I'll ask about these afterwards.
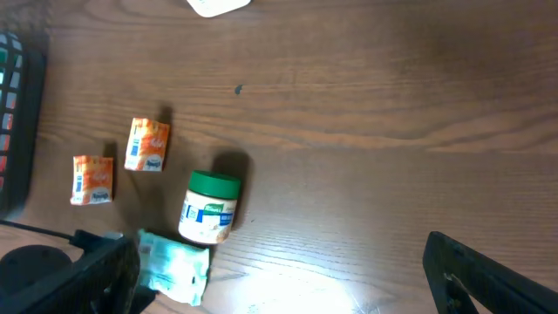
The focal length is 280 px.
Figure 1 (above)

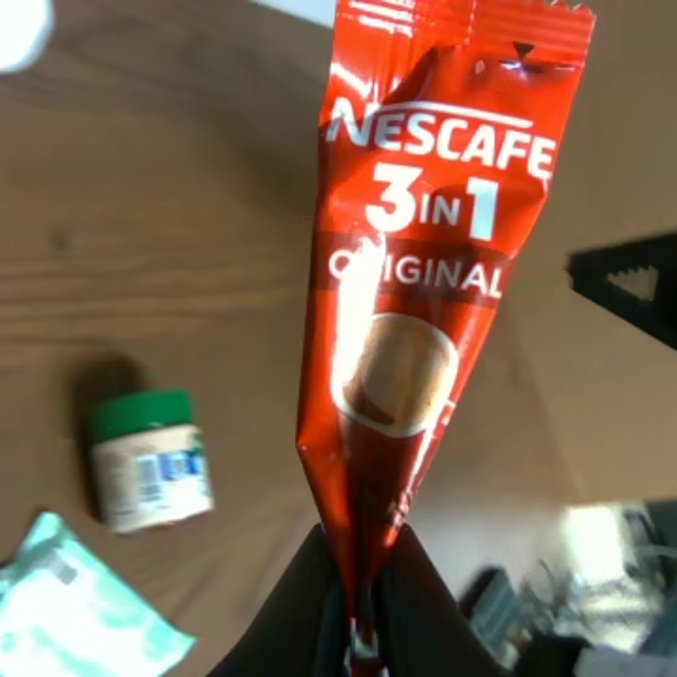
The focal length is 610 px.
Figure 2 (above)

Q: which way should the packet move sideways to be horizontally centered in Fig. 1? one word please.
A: right
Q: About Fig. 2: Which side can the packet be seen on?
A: right
